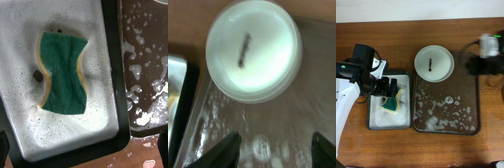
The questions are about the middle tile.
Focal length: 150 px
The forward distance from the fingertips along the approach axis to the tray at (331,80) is 17.6 centimetres.
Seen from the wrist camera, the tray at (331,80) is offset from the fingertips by 10.0 centimetres to the right.
